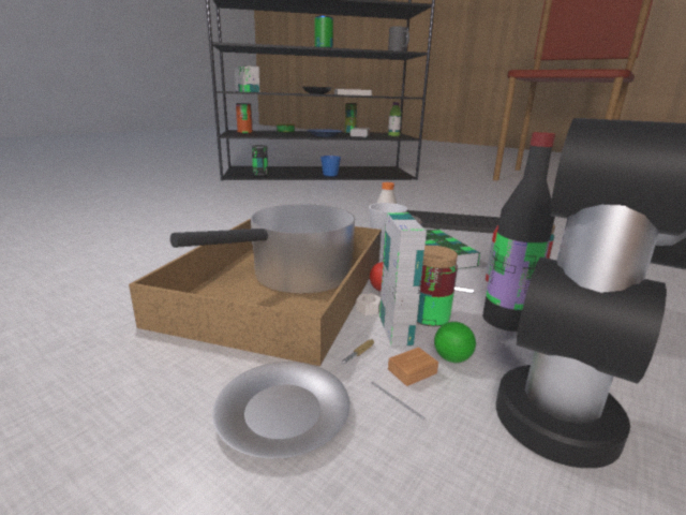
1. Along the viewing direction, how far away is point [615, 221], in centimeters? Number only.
36.7
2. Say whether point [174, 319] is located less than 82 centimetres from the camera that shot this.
Yes.
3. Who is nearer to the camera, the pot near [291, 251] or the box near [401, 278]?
box
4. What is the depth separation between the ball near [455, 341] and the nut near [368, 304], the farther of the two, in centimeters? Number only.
13.9
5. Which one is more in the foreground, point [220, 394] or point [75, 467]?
point [75, 467]
